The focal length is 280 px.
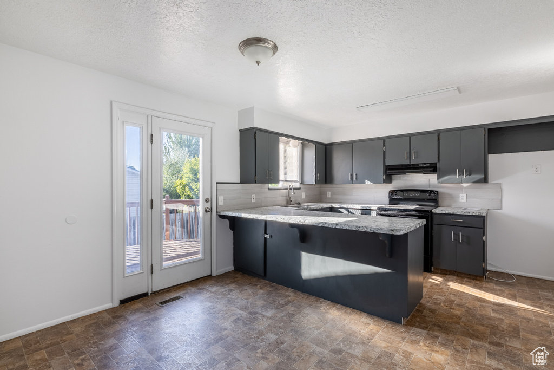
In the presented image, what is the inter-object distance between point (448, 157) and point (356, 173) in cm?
146

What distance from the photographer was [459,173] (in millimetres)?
3994

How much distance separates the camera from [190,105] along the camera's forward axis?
3.50 meters

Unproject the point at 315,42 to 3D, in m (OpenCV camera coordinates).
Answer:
(0.31, -1.12, 2.17)

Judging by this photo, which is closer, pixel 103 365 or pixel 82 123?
pixel 103 365

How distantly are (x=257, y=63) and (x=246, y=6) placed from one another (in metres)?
0.59

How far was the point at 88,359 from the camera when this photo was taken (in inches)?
77.7

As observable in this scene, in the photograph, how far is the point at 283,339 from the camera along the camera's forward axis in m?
2.20

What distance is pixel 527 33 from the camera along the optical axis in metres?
2.04

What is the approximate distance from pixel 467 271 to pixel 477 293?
62 centimetres

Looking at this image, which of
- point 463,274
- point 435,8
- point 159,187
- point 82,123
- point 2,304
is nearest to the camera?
point 435,8

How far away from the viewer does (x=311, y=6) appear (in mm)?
1739

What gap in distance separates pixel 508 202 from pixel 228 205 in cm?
392

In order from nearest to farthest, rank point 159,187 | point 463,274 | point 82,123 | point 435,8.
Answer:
point 435,8, point 82,123, point 159,187, point 463,274

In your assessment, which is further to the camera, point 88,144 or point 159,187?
point 159,187

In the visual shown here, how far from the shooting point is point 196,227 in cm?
357

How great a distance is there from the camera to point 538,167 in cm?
361

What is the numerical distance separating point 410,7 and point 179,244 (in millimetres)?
3230

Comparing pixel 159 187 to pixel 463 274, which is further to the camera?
pixel 463 274

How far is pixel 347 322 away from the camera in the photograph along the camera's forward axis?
2479 millimetres

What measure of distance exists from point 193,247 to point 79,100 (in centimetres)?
203

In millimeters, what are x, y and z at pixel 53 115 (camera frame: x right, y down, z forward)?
(-2001, -624, 2461)

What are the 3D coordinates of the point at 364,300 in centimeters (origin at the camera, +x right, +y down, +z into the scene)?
(84, 110, 261)
